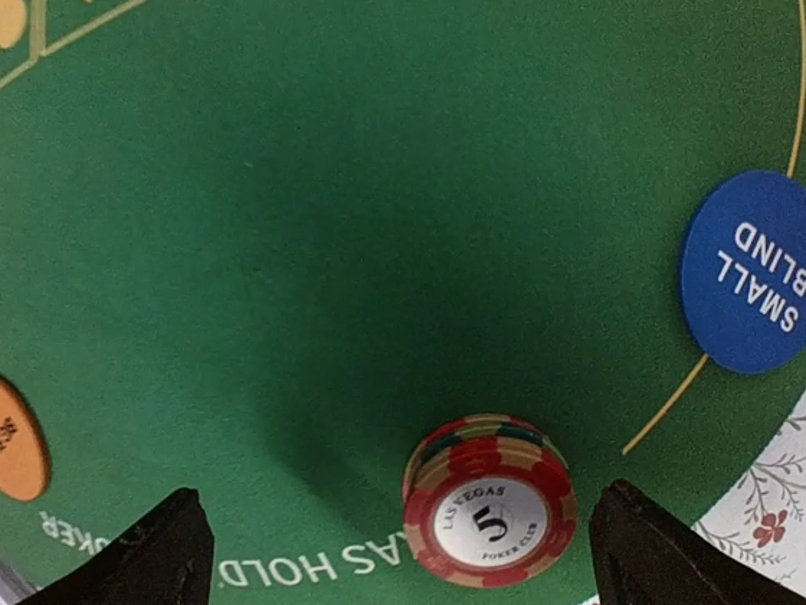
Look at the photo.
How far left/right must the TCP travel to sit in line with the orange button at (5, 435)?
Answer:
left: 13.8 cm
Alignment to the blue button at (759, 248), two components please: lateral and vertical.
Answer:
right: 8.4 cm and up: 5.1 cm
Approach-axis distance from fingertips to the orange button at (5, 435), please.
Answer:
2.9 cm
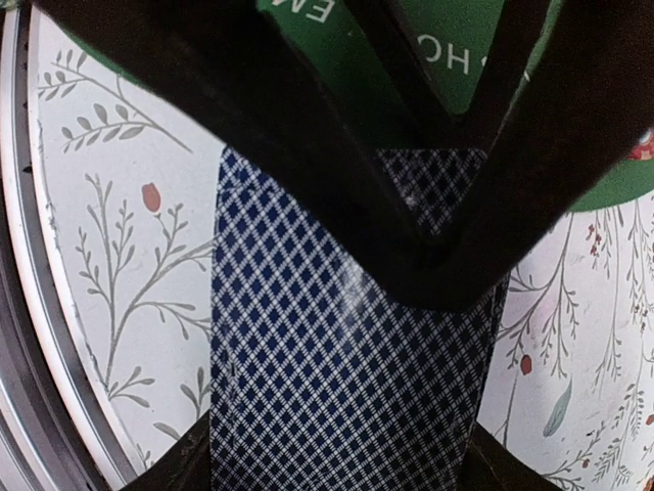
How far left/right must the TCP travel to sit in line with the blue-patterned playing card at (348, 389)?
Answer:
right: 0.3 cm
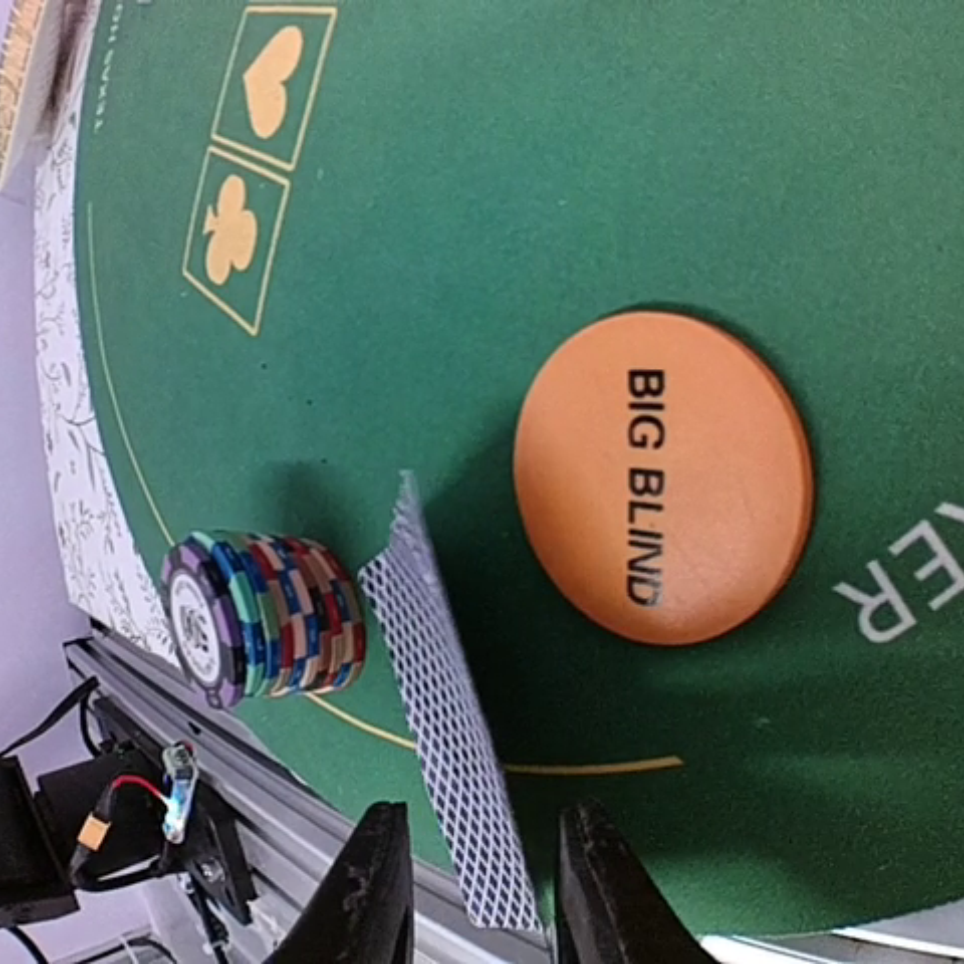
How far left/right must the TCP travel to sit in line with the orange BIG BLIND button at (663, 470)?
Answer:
right: 2.5 cm
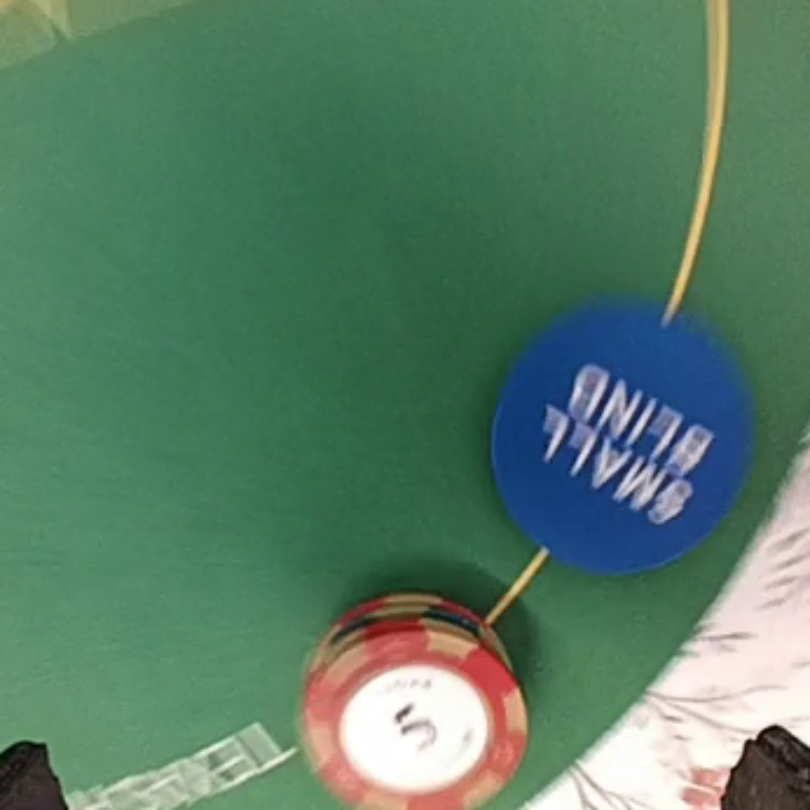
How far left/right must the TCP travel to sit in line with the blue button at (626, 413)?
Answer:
right: 4.2 cm
